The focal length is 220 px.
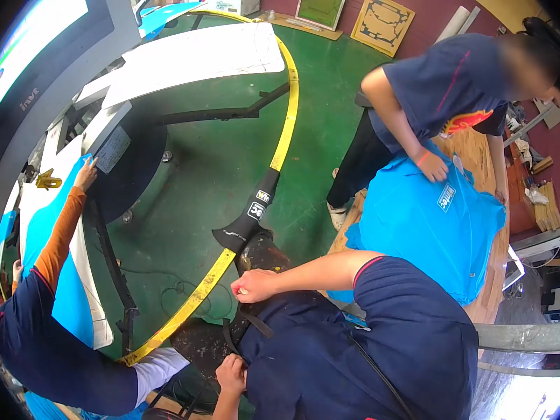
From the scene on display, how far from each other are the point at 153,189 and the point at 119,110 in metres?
0.762

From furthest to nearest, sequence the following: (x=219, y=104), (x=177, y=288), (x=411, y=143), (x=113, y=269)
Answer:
1. (x=219, y=104)
2. (x=177, y=288)
3. (x=113, y=269)
4. (x=411, y=143)

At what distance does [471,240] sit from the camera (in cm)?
52.2

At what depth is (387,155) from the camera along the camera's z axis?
0.656m

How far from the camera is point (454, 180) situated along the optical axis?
1.892ft

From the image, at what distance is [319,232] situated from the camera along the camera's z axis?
4.675 feet

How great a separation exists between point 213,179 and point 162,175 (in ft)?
1.318

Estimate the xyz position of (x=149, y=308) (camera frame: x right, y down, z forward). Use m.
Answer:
(-0.917, 0.672, 1.171)

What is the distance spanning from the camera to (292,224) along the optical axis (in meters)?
1.407

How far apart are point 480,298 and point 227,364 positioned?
0.996m

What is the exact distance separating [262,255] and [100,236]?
93.1 centimetres

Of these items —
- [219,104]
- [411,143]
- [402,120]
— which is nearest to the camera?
[402,120]

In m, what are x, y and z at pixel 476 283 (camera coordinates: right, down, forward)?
(0.697, 0.259, 0.487)

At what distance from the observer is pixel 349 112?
1.803 metres

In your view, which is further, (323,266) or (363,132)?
(363,132)

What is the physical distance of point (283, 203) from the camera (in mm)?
1434

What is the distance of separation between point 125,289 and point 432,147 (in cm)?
146.7

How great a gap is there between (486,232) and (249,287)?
2.955ft

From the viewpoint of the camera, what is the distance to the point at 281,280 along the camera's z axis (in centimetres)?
49.7

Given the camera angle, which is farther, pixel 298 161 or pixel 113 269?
pixel 298 161

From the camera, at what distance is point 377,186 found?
0.646 metres

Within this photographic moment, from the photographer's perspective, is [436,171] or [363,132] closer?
[436,171]

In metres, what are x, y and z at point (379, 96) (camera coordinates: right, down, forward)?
(0.235, -0.276, 0.423)
